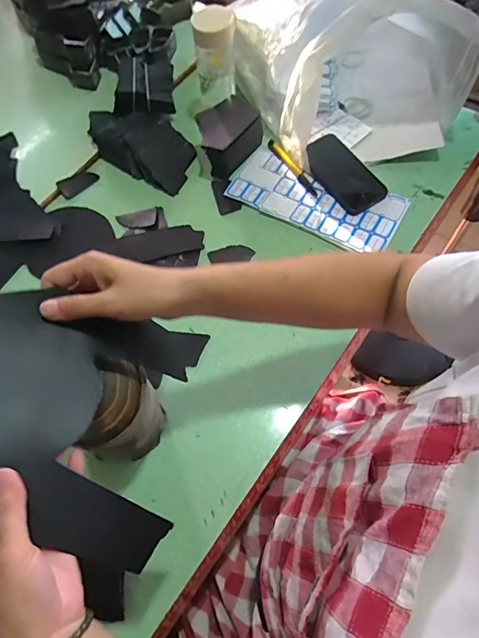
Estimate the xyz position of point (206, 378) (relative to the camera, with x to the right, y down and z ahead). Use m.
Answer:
(-0.045, 0.082, 0.552)

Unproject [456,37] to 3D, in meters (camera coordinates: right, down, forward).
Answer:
(0.291, -0.373, 0.617)

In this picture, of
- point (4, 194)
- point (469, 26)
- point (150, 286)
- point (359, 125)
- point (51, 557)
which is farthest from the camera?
point (359, 125)

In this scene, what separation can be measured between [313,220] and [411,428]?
0.446 meters

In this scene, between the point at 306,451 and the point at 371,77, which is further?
the point at 371,77

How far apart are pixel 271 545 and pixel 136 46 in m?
0.849

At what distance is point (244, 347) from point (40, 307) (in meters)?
0.283

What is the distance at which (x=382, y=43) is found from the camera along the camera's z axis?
0.755 m

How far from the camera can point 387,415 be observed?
0.331 m

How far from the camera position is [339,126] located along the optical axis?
2.462 ft

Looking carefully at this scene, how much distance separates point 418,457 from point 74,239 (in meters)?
0.591

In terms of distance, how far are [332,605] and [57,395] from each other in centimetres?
26.0

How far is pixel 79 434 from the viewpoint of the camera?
336 millimetres

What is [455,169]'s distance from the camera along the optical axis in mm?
704

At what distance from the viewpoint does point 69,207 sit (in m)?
0.693

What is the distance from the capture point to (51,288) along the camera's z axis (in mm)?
360

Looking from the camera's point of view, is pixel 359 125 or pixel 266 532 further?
pixel 359 125

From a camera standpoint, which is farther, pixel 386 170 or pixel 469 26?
pixel 386 170

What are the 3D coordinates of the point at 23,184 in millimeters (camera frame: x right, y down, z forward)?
(-357, -218, 717)

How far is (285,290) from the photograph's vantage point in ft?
1.299

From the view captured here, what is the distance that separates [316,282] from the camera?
0.399m

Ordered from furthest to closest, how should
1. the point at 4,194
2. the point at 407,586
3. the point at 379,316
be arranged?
the point at 4,194, the point at 379,316, the point at 407,586

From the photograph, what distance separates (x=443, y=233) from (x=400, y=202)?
365 millimetres
